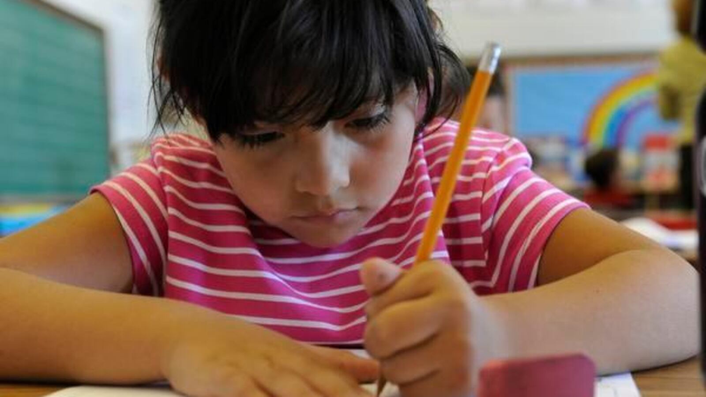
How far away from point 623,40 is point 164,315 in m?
3.67

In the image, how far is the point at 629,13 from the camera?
375 cm

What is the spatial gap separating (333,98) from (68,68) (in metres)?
2.28

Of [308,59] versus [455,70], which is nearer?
[308,59]

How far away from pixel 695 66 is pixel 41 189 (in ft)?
6.55

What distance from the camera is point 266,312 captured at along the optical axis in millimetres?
646

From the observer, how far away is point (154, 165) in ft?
2.41

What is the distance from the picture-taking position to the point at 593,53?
3.79m

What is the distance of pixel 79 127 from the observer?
264 cm

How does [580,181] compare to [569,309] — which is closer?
[569,309]

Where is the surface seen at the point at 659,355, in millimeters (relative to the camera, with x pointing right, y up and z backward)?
(192, -98, -489)

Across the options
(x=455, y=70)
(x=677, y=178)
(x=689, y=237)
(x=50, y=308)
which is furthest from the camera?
(x=677, y=178)

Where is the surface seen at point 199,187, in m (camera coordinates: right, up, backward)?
(-0.14, 0.01, -0.70)

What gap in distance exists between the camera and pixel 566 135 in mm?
3881

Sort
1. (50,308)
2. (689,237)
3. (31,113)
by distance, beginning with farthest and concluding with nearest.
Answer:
(31,113) → (689,237) → (50,308)

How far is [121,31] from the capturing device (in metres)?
2.92

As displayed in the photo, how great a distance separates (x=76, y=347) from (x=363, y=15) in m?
0.28

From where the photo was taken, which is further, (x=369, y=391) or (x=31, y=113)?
(x=31, y=113)

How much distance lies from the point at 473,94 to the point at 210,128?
0.82 ft

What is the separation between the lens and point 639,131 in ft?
12.6

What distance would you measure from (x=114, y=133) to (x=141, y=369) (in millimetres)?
2520

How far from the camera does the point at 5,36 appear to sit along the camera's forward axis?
218cm

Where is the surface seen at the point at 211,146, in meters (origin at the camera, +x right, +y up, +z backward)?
(-0.13, 0.05, -0.71)
